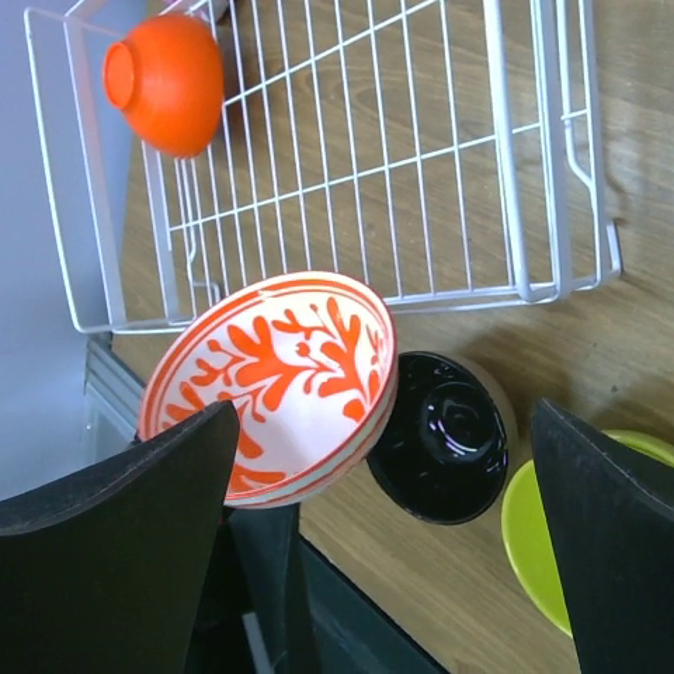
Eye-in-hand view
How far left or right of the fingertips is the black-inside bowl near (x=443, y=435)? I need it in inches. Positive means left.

-1.4

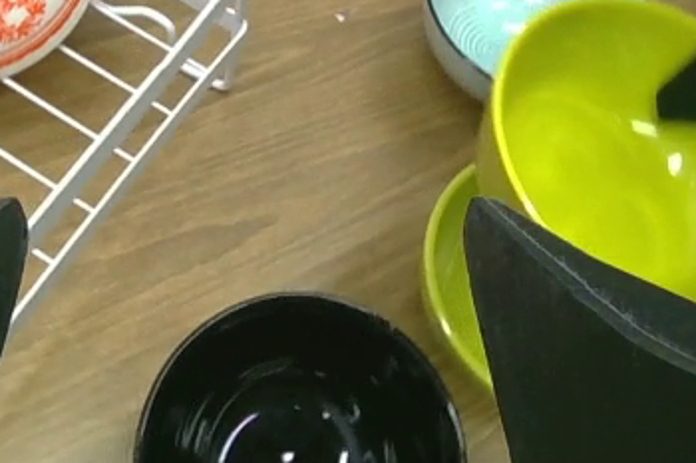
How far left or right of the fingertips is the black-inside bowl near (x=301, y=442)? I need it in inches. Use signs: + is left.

-0.6

